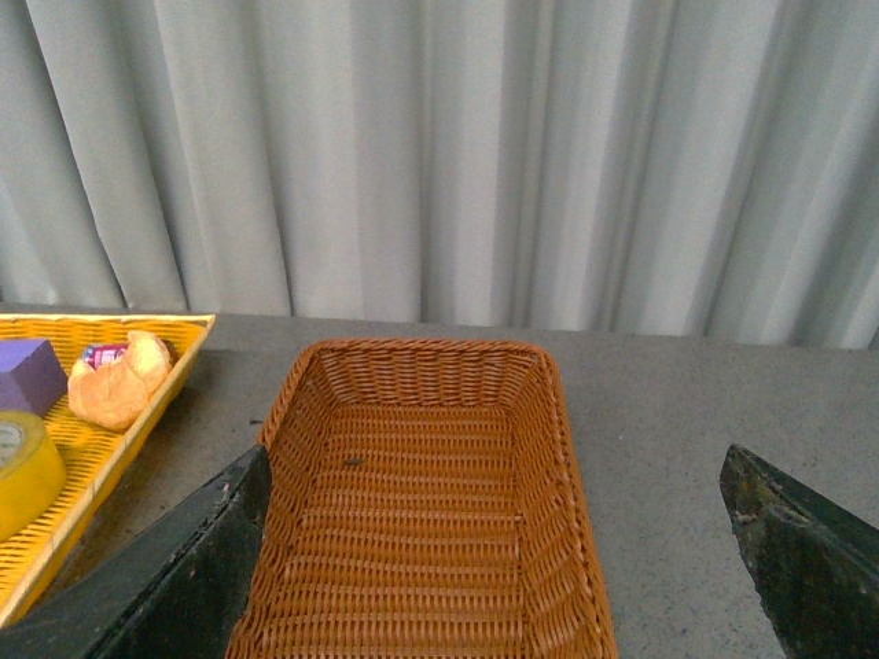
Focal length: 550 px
If the image is split into two equal columns numbered 0 and 1 from the left, which holds the yellow basket at pixel (72,514), column 1 or column 0? Column 0
Would it be wrong to say the part of the yellow basket at pixel (72,514) is in the right half of the picture? Yes
